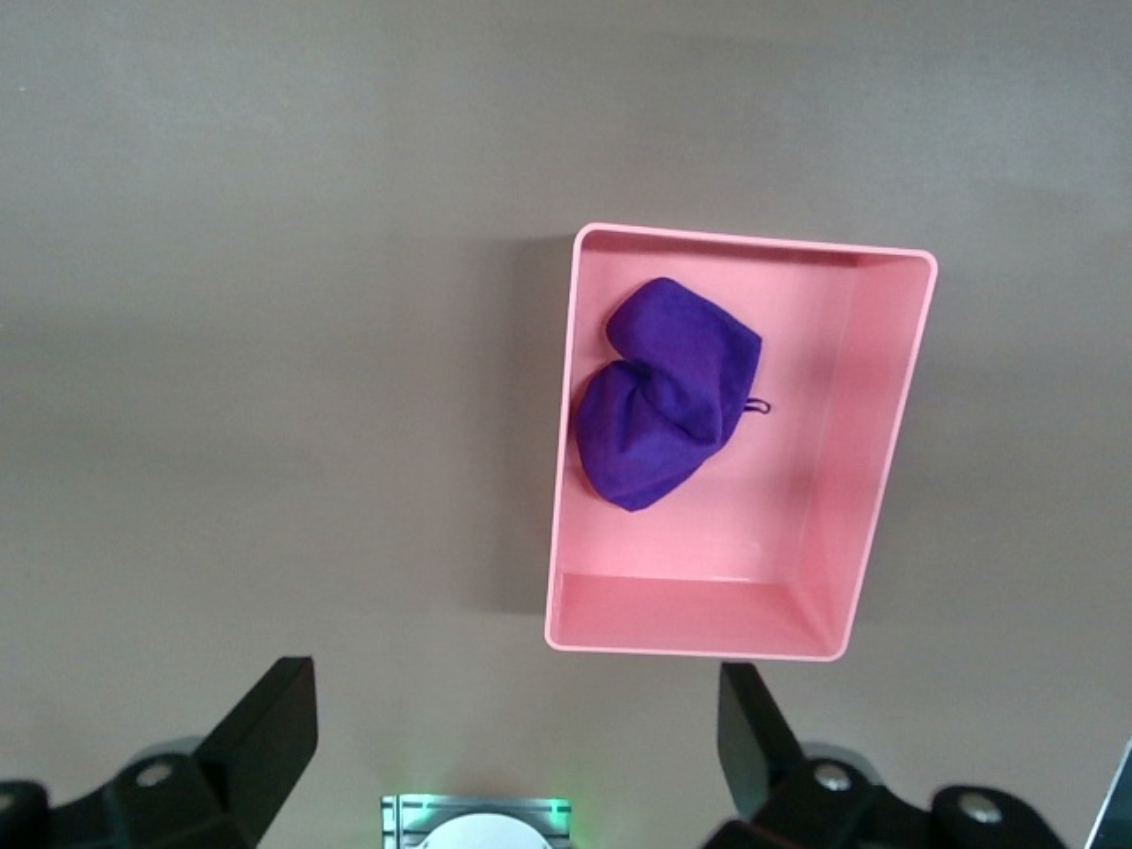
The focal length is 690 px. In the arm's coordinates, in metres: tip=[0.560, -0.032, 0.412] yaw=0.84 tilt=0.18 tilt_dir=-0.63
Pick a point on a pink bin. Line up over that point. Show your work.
Pink bin: at (876, 460)
Spot straight below the gripper: (541, 353)
Offset right in the image ≈ 0.246 m
Offset up in the image ≈ -0.068 m
Image right, in the arm's axes = (cos(yaw), sin(yaw)) = (cos(0.84), sin(0.84)) = (0.667, 0.745)
Image up, in the arm's axes = (-sin(yaw), cos(yaw)) = (-0.745, 0.667)
Move = offset right × image right + offset up × image up = 0.246 × (0.667, 0.745) + (-0.068) × (-0.745, 0.667) = (0.215, 0.138) m
Goal = tip + move = (0.560, -0.032) + (0.215, 0.138) = (0.775, 0.106) m
Distance to move = √(0.215² + 0.138²) = 0.255 m
Lined up before moving (within 0.02 m)? 0.255 ≥ 0.02, so no
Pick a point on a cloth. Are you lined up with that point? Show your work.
Cloth: at (664, 413)
Spot straight below the gripper: (541, 353)
Offset right in the image ≈ 0.095 m
Offset up in the image ≈ -0.040 m
Image right, in the arm's axes = (cos(yaw), sin(yaw)) = (cos(0.84), sin(0.84)) = (0.667, 0.745)
Image up, in the arm's axes = (-sin(yaw), cos(yaw)) = (-0.745, 0.667)
Move = offset right × image right + offset up × image up = 0.095 × (0.667, 0.745) + (-0.040) × (-0.745, 0.667) = (0.093, 0.044) m
Goal = tip + move = (0.560, -0.032) + (0.093, 0.044) = (0.653, 0.012) m
Distance to move = √(0.093² + 0.044²) = 0.103 m
Lined up (within 0.02 m)? 0.103 ≥ 0.02, so no
